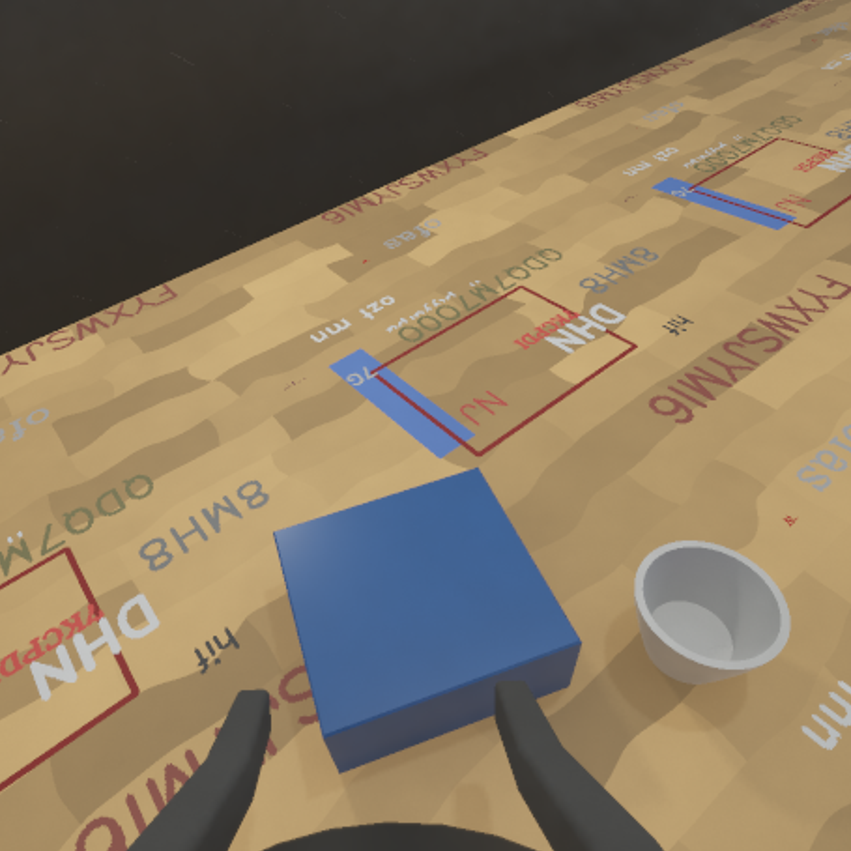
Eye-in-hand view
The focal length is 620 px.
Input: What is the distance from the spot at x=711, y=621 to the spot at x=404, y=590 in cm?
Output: 11 cm
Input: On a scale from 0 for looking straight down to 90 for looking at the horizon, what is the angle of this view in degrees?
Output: 45 degrees
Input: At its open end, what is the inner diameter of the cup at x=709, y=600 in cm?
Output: 4 cm
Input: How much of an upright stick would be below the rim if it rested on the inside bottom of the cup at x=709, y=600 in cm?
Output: 3 cm
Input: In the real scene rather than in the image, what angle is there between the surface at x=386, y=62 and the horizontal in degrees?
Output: 90 degrees
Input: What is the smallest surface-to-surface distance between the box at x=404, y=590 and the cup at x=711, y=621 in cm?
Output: 2 cm
